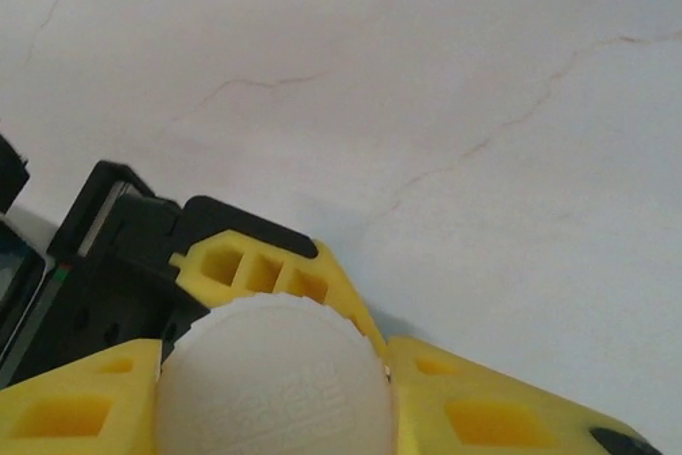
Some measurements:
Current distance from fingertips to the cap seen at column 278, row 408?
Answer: 1.6 cm
